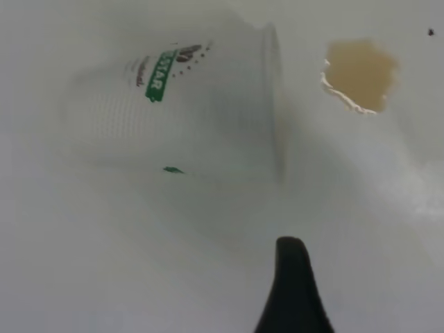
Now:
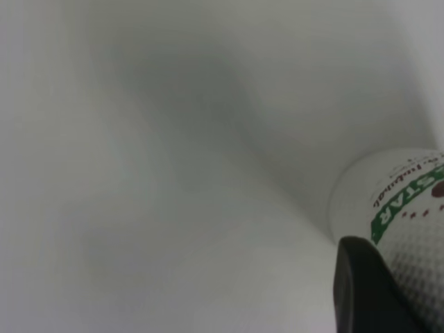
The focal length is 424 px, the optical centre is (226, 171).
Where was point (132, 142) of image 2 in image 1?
[49, 173]
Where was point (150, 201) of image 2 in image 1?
[74, 204]
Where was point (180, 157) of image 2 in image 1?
[79, 171]
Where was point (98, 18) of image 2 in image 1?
[4, 113]
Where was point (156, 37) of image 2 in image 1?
[37, 110]
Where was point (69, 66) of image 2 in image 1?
[0, 145]
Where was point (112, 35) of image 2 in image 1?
[14, 119]
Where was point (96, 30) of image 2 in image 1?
[6, 120]
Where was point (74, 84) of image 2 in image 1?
[6, 154]
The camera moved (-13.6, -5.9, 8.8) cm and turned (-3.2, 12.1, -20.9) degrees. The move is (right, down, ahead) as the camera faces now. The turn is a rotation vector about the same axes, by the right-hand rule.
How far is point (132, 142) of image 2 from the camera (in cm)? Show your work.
In image 1: (49, 173)
Lens distortion: small
Corrected for the turn = (49, 173) rotated by (3.2, -12.1, 20.9) degrees = (-50, 60)
Parallax in x = -50 - 132 = -182 px
Pixels from centre = -50 - 226 = -276 px
Depth = (focal length * move right - pixels from centre * move ahead) / parallax = (424 * (-13.6) - (-276) * 8.8) / (-182) = (-5766.4 - (-2428.8)) / (-182) = -3337.6 / (-182) = 18.3 cm
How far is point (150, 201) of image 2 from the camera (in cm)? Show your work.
In image 1: (74, 204)
Lens distortion: small
Corrected for the turn = (74, 204) rotated by (3.2, -12.1, 20.9) degrees = (-33, 103)
Parallax in x = -33 - 150 = -183 px
Pixels from centre = -33 - 226 = -259 px
Depth = (focal length * move right - pixels from centre * move ahead) / parallax = (424 * (-13.6) - (-259) * 8.8) / (-183) = (-5766.4 - (-2279.2)) / (-183) = -3487.2 / (-183) = 19.1 cm
